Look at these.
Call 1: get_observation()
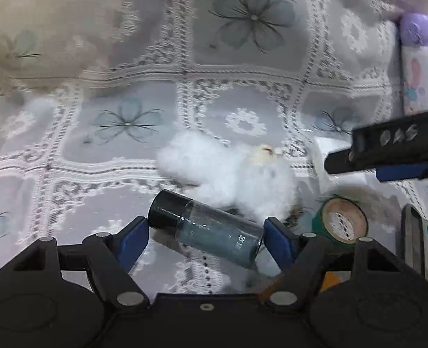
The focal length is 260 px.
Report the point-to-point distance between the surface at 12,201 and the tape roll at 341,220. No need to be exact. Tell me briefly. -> ~257mm
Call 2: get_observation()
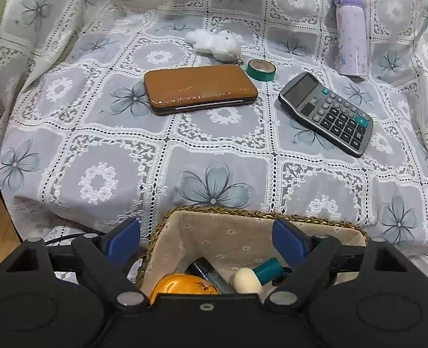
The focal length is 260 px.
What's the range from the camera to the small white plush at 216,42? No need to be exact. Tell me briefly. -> About 385mm.
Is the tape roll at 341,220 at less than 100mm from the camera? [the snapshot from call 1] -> No.
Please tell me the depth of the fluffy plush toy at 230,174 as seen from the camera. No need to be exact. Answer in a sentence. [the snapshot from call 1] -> I'd estimate 172mm.
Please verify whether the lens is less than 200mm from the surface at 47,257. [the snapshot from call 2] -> Yes.
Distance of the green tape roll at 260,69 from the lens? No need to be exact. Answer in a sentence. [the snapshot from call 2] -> It's roughly 380mm from the lens.
